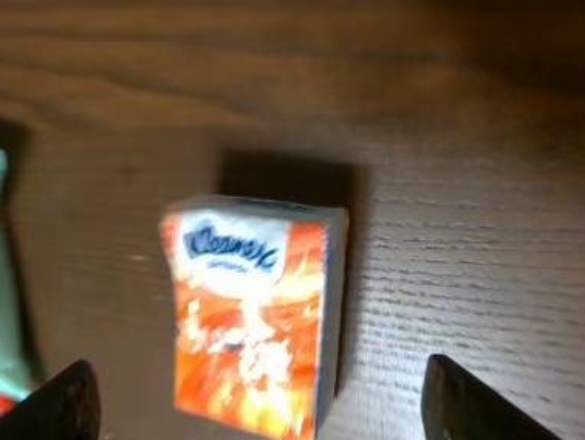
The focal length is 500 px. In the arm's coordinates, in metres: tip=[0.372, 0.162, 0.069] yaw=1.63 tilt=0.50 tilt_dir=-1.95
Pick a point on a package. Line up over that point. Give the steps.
Package: pixel (254, 251)
Going straight down, the gripper lands at: (337, 305)
Offset right in the image ≈ -0.022 m
Offset up in the image ≈ 0.015 m
Image right, in the arm's axes = (cos(yaw), sin(yaw)) = (cos(1.63), sin(1.63)) = (-0.059, 0.998)
Image up, in the arm's axes = (-sin(yaw), cos(yaw)) = (-0.998, -0.059)
Move = offset right × image right + offset up × image up = -0.022 × (-0.059, 0.998) + 0.015 × (-0.998, -0.059) = (-0.014, -0.023) m
Goal = tip + move = (0.372, 0.162) + (-0.014, -0.023) = (0.358, 0.139) m
Distance to move = √((-0.014)² + (-0.023)²) = 0.027 m
Already lined up (within 0.02 m)? 0.027 ≥ 0.02, so no
